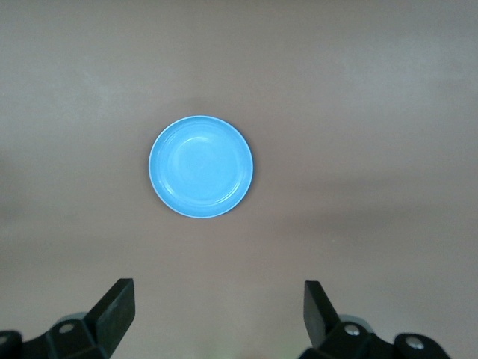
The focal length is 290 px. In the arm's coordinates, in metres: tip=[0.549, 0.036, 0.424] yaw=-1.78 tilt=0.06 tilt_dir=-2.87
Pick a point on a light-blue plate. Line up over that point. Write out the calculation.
Light-blue plate: at (202, 167)
Spot straight below the gripper: (227, 175)
Offset right in the image ≈ -0.050 m
Offset up in the image ≈ 0.016 m
Image right, in the arm's axes = (cos(yaw), sin(yaw)) = (cos(-1.78), sin(-1.78)) = (-0.208, -0.978)
Image up, in the arm's axes = (-sin(yaw), cos(yaw)) = (0.978, -0.208)
Move = offset right × image right + offset up × image up = -0.050 × (-0.208, -0.978) + 0.016 × (0.978, -0.208) = (0.026, 0.046) m
Goal = tip + move = (0.549, 0.036) + (0.026, 0.046) = (0.575, 0.082) m
Distance to move = √(0.026² + 0.046²) = 0.053 m
Lined up already (within 0.02 m)? 0.053 ≥ 0.02, so no
